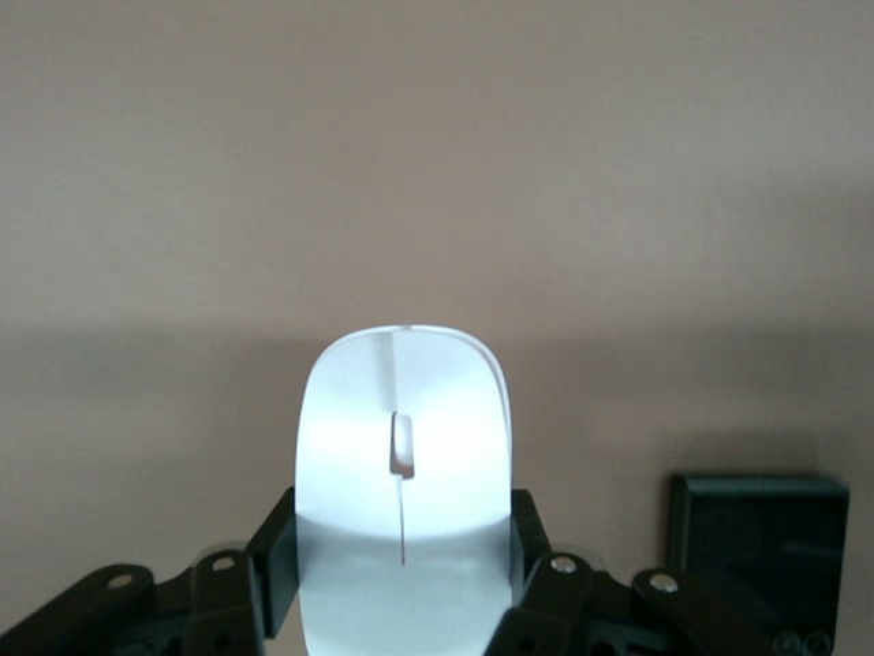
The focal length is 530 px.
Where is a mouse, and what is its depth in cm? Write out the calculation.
Position in the image: (404, 457)
Edge pixels: (295, 490), (510, 490)
Size in the image = 510 - 295 = 215 px
True size: about 5.6 cm
Depth = focal length * true size / size in the image = 530 * 5.6 / 215 = 13.8 cm
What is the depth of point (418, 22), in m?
0.216
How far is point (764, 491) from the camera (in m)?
0.221
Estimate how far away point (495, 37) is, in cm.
21.7
